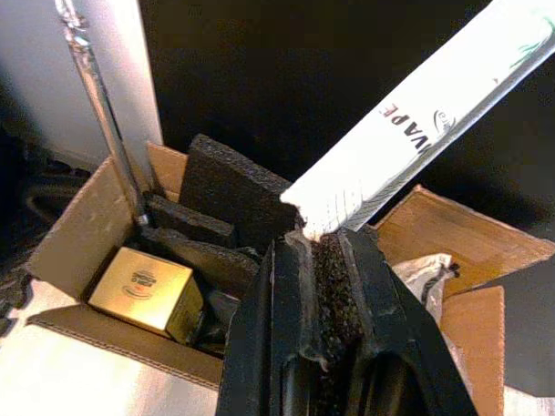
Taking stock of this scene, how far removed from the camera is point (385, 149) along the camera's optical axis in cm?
9.5

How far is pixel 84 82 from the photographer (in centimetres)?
37.2

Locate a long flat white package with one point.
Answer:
(421, 116)

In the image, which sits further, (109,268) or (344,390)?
(109,268)

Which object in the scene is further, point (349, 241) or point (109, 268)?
point (109, 268)

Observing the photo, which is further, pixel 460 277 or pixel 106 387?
pixel 106 387

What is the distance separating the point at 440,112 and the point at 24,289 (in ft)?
2.611

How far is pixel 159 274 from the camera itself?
44.3 centimetres

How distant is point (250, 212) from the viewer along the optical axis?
429 mm

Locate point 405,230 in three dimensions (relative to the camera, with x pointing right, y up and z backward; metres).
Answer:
(0.123, -0.022, -0.358)

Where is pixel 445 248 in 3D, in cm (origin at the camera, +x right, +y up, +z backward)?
(16.2, -3.9, -35.8)

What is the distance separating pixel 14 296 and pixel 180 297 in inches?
16.99

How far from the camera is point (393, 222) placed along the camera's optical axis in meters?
0.355

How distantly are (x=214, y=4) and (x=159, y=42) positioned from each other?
0.265 ft

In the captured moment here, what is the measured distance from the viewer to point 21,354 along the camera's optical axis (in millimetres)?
665

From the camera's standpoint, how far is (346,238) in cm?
8.6

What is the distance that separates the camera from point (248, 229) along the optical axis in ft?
1.515
